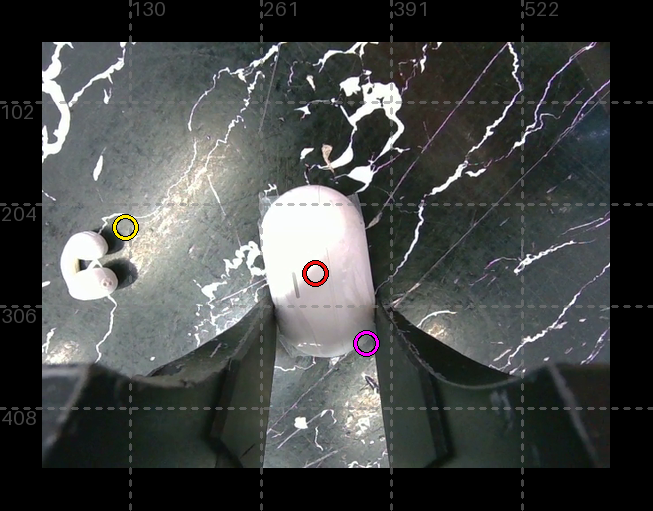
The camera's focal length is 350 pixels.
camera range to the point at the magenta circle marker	15.6 cm.
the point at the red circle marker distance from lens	12.9 cm.
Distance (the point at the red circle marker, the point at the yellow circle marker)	8.5 cm.
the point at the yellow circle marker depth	14.6 cm.
